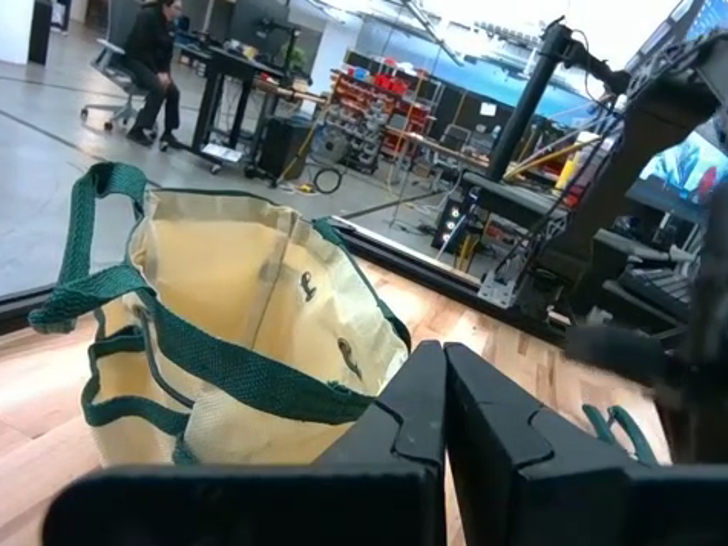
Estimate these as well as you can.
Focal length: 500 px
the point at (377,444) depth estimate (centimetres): 6.2
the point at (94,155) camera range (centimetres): 311.2
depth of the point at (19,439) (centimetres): 28.3
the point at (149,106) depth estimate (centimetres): 353.9
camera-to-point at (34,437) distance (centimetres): 28.7
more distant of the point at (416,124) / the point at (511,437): point at (416,124)
